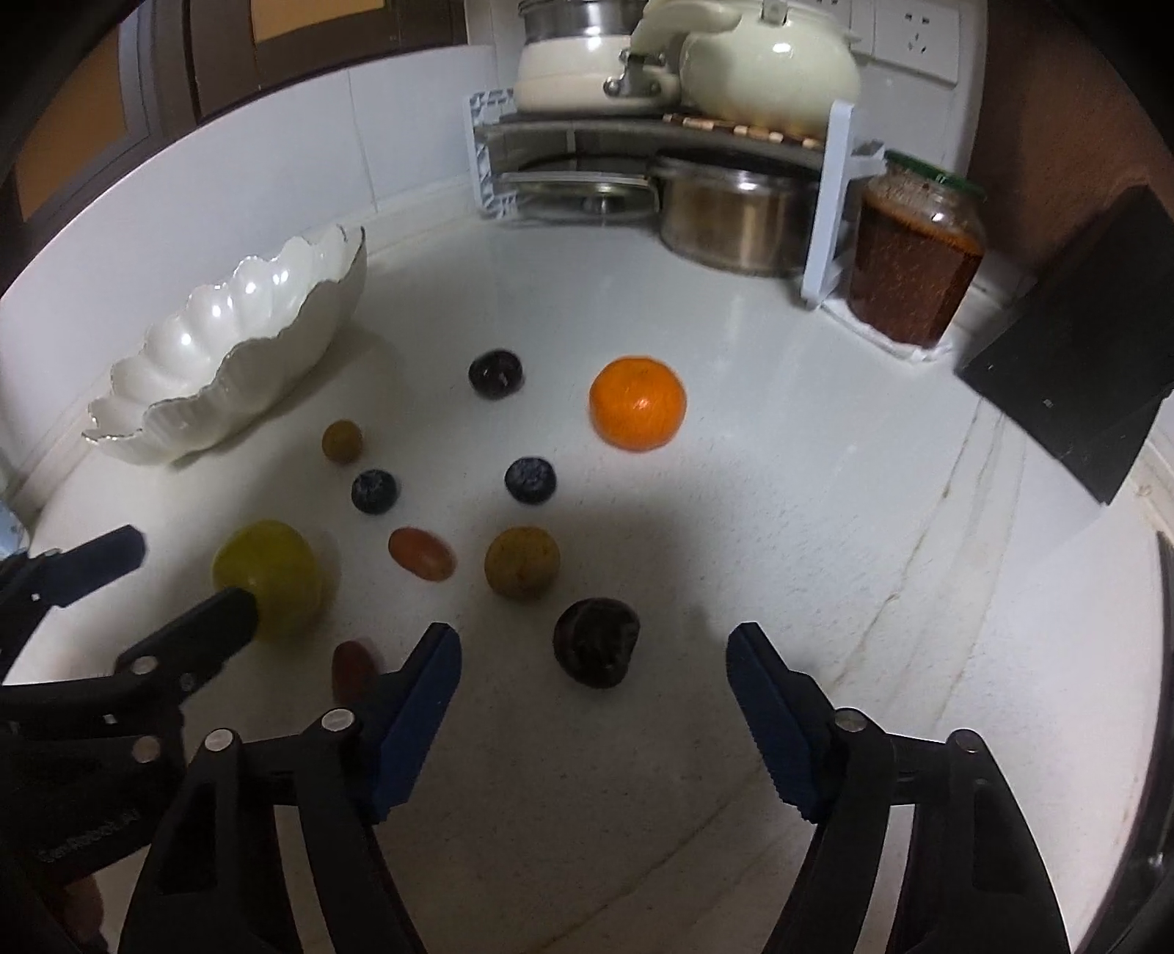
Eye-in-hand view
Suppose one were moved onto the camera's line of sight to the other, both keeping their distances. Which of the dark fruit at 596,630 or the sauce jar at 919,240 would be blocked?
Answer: the sauce jar
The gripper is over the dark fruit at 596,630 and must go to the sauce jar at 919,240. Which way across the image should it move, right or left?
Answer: right
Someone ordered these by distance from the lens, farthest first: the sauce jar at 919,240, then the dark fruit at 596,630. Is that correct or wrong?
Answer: correct
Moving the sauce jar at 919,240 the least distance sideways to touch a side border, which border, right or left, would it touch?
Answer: right
